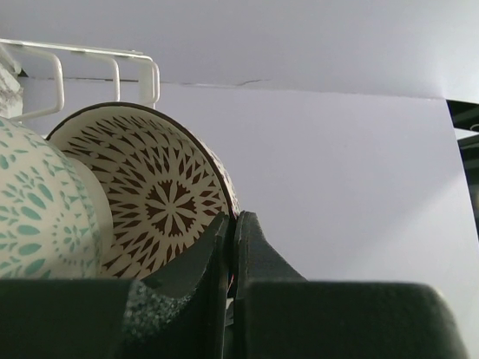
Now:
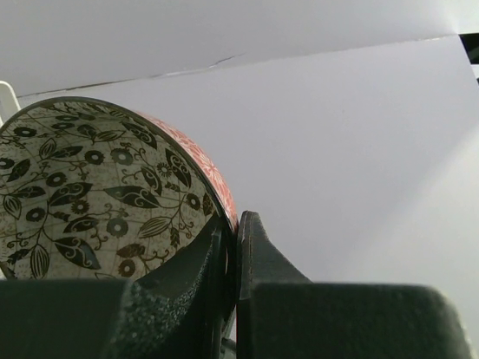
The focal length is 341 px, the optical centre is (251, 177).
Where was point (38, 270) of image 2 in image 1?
moved
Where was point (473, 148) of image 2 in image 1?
[448, 197]
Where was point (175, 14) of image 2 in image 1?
[227, 35]
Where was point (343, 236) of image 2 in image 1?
[330, 255]
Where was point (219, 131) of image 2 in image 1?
[235, 142]
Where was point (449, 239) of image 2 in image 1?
[419, 272]
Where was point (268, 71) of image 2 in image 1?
[285, 99]
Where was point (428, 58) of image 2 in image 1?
[419, 114]
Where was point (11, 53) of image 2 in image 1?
[77, 38]
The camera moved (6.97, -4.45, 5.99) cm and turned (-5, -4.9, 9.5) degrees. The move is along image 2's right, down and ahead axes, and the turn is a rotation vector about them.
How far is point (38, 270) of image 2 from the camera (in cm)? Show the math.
Match in image 1: it moved, so can't triangulate
Depth ≈ 16.3 cm
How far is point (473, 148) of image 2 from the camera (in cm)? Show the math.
Match in image 1: (448, 197)
Lens distortion: small
With the camera's turn undone = (448, 197) rotated by (5, 4.9, -9.5) degrees = (488, 130)
Shift in y = 130 - 148 = -18 px
Pixels from centre = 130 - 177 = -47 px
Depth = (focal length × move down - pixels from centre × move ahead) / shift = (341 × (-4.45) - (-47) × 5.99) / (-18) = (-1517.45 - (-281.53)) / (-18) = -1235.92 / (-18) = 68.7 cm
